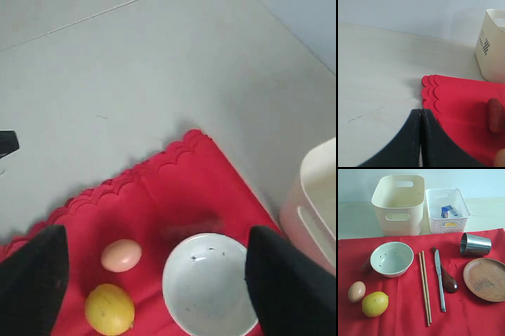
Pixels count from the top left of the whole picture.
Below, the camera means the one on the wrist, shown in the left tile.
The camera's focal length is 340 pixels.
> Fingertips to the egg @ 121,255, what's the distance?
1. 373 mm
2. 743 mm
1. 373 mm
> Fingertips to the pale bowl @ 208,283, what's the distance?
1. 93 mm
2. 45 mm
3. 396 mm
4. 192 mm
3. 396 mm
> Fingertips to the red cloth @ 164,182, what's the distance?
1. 440 mm
2. 3745 mm
3. 899 mm
4. 1834 mm
1. 440 mm
